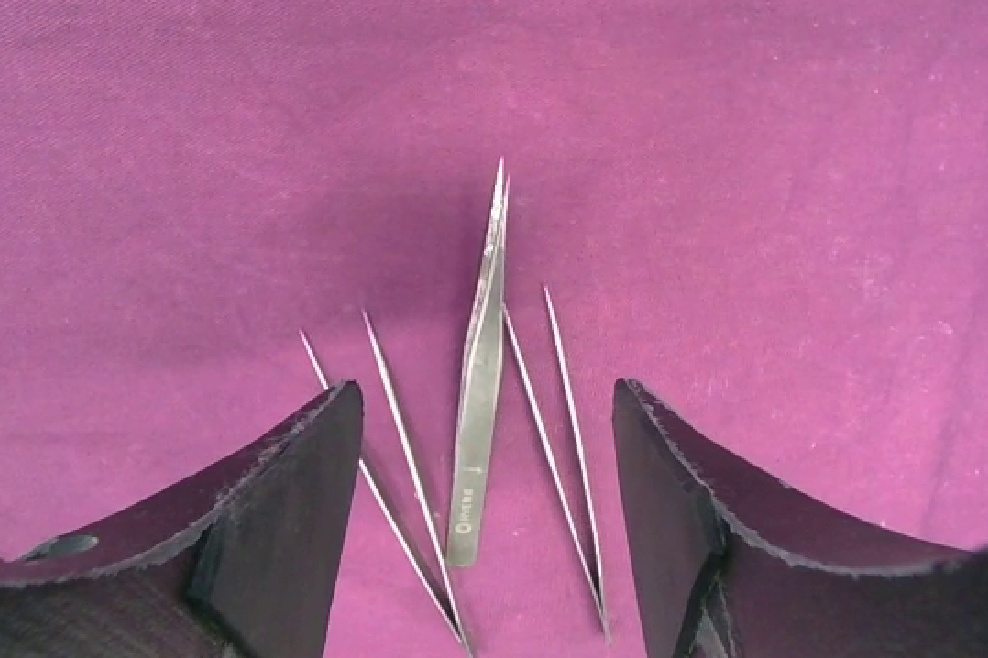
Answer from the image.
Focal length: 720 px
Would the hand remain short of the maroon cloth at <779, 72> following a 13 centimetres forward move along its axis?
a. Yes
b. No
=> b.
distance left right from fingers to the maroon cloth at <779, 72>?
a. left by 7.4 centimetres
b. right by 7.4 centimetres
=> b.
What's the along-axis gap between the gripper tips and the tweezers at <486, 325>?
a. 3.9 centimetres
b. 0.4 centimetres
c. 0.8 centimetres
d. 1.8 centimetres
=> a.
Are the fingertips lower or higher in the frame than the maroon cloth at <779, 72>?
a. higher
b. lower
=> b.
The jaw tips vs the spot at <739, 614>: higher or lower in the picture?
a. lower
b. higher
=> b.
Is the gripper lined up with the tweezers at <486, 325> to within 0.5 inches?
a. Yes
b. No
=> b.
